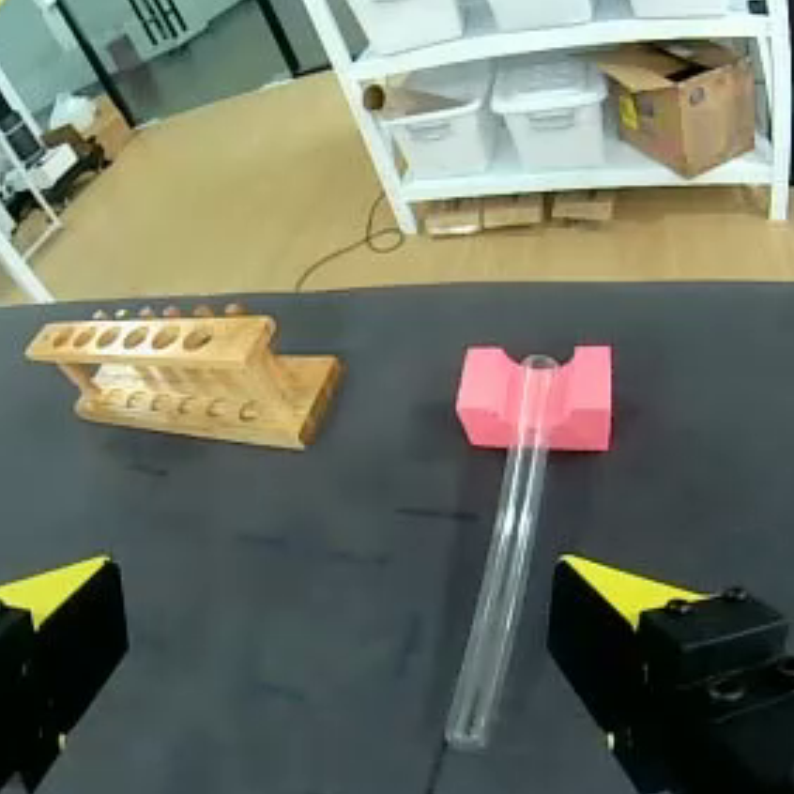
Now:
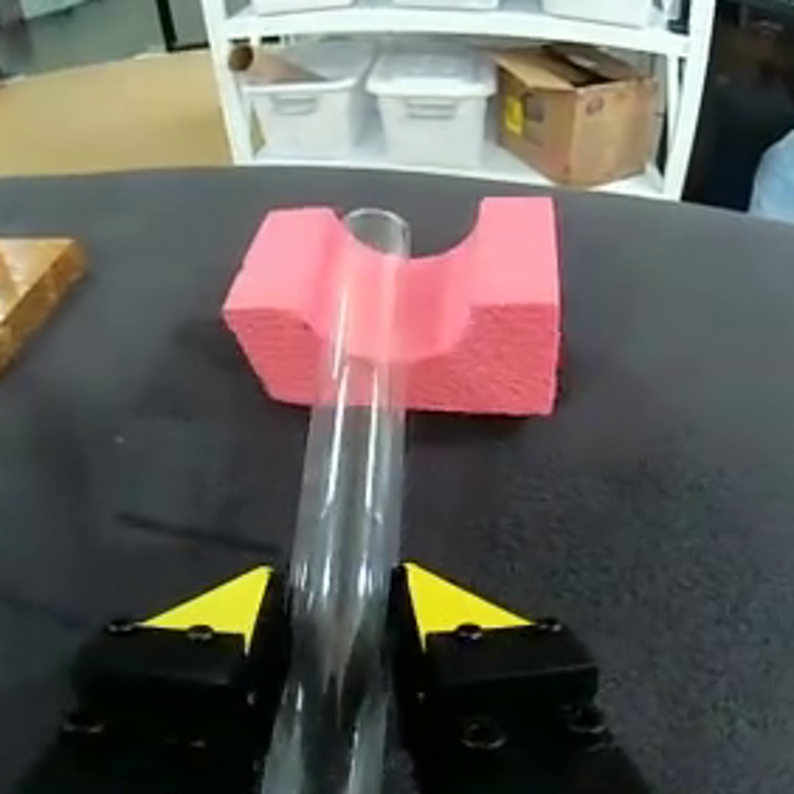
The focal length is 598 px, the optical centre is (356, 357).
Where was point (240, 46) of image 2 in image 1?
[370, 87]
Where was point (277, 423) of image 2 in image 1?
[473, 457]
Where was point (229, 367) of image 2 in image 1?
[445, 428]
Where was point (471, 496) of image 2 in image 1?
[565, 485]
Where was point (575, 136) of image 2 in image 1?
[685, 127]
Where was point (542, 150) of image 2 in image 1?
[658, 142]
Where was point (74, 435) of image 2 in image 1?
[368, 473]
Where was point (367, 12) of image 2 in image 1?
[477, 40]
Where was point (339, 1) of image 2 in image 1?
[450, 34]
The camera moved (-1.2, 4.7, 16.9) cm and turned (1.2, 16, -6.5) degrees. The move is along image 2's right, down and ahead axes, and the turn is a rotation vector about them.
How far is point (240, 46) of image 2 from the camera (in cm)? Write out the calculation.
Match in image 1: (370, 87)
Lens distortion: too large to triangulate
Depth ~ 130.5 cm
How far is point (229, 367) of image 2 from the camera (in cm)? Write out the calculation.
Match in image 1: (445, 428)
Lens distortion: small
With the camera's turn undone = (445, 428) rotated by (-1.2, -16, 6.5) degrees = (268, 441)
Shift in y = 441 - 367 = 74 px
Pixels from centre = 441 - 357 = 84 px
Depth = (focal length * move down - pixels from centre * move ahead) / shift = (598 * 4.7 - 84 * 16.9) / 74 = (2810.6 - 1419.6) / 74 = 1391 / 74 = 18.8 cm
